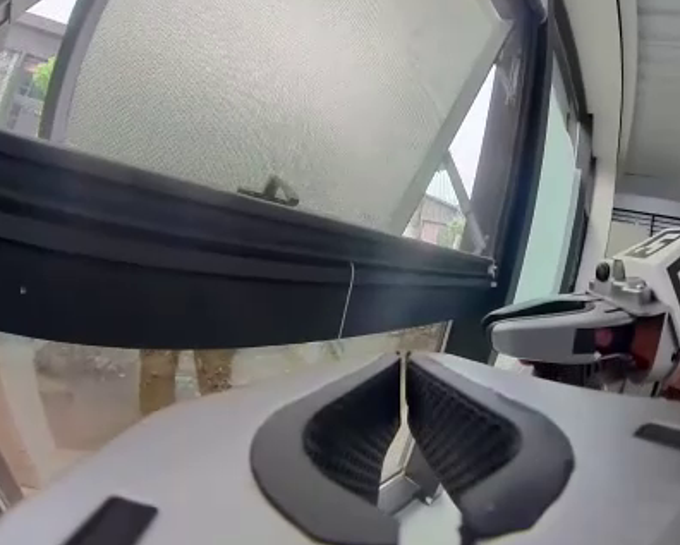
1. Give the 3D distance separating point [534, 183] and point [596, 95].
about 1.957 m
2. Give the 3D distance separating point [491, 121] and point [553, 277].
about 1.685 m
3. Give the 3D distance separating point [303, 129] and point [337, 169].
about 0.120 m
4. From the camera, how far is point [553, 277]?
about 1.578 m
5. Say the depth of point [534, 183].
about 0.477 m
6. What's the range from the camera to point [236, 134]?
about 0.427 m
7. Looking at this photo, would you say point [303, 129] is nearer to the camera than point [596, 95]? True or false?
true
